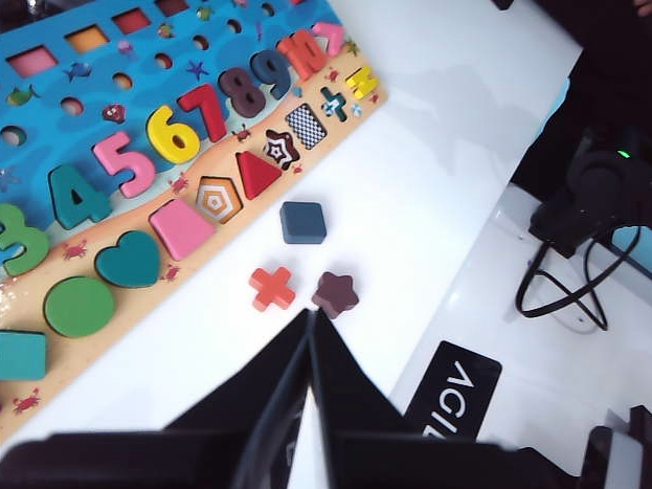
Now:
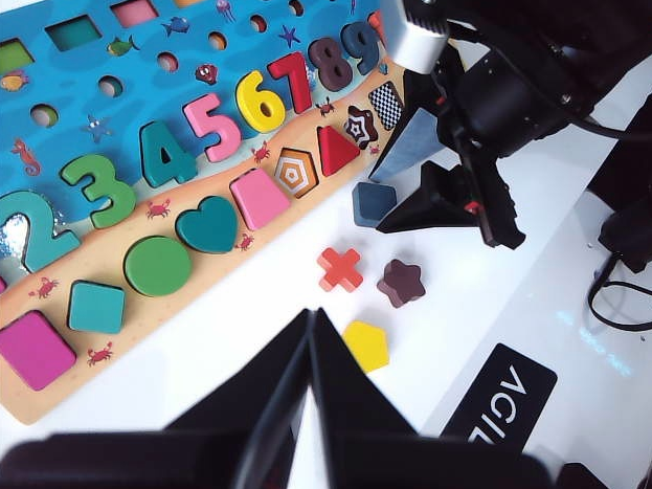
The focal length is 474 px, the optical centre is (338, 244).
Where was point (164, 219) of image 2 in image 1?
[82, 259]
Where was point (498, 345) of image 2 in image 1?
[442, 342]
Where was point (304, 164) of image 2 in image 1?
[226, 190]
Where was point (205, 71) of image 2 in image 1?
[112, 111]
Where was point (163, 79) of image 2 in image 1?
[69, 123]
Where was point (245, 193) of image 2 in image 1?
[166, 224]
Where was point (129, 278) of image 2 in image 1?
[50, 321]
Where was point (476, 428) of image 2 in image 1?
[427, 427]
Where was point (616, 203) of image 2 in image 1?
[544, 194]
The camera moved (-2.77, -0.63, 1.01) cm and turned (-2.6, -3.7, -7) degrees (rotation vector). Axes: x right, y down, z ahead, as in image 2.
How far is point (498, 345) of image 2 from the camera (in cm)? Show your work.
Match in image 1: (442, 342)
Lens distortion: small
Corrected for the turn = (442, 342) rotated by (2.6, 3.7, 7) degrees = (462, 335)
Disparity in x = 462 - 498 = -36 px
Pixels from centre = 462 - 338 = 124 px
Depth = (focal length × move right - pixels from centre × move ahead) / disparity = (474 × (-2.77) - 124 × 1.01) / (-36) = (-1312.98 - 125.24) / (-36) = -1438.22 / (-36) = 40.0 cm
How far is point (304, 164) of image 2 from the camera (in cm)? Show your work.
Match in image 1: (226, 190)
Lens distortion: small
Corrected for the turn = (226, 190) rotated by (2.6, 3.7, 7) degrees = (266, 158)
Disparity in x = 266 - 304 = -38 px
Pixels from centre = 266 - 338 = -72 px
Depth = (focal length × move right - pixels from centre × move ahead) / disparity = (474 × (-2.77) - (-72) × 1.01) / (-38) = (-1312.98 - (-72.72)) / (-38) = -1240.26 / (-38) = 32.6 cm
